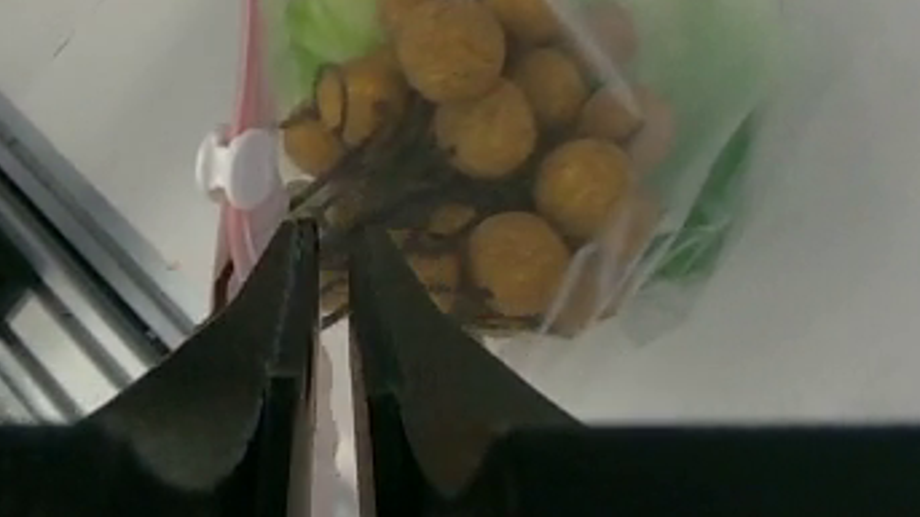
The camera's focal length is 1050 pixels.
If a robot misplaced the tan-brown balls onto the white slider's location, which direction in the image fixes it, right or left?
right
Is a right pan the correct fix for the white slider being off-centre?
no
